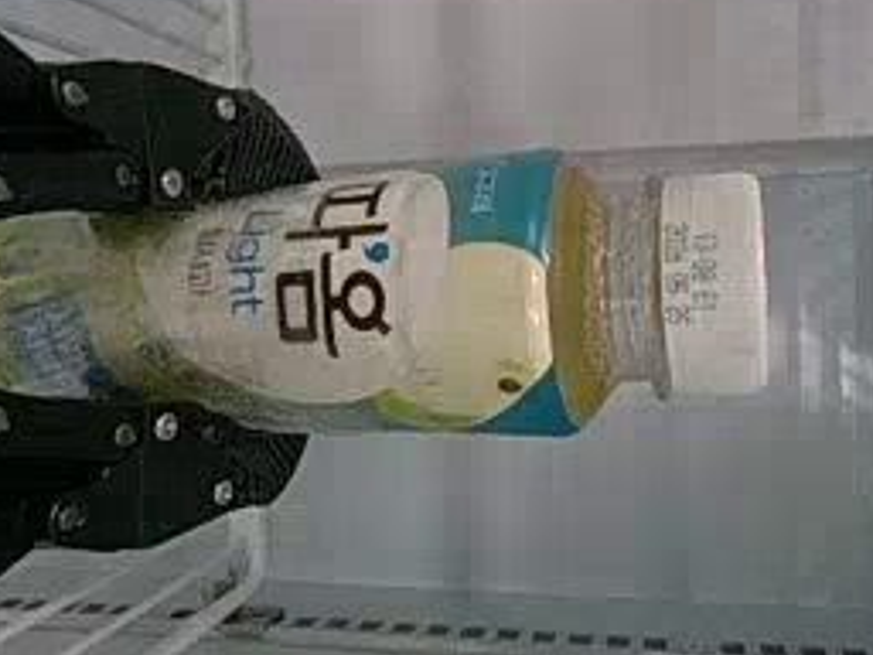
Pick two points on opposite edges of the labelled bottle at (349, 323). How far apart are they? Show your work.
Physical span ≈ 4.7 cm
Endpoints: (349, 179), (349, 428)
Span in pixels = 428 − 179 = 249 px
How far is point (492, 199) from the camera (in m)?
0.126
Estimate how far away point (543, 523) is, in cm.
31.9
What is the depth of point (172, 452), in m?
0.132
